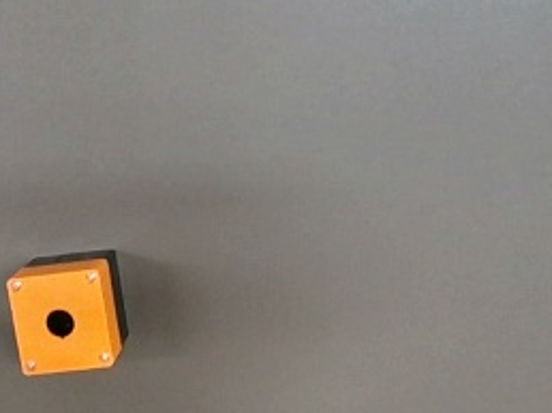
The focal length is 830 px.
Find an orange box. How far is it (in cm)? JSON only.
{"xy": [63, 296], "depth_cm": 63.1}
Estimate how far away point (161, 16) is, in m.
0.659
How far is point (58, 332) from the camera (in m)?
0.640
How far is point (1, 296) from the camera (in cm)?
69.9
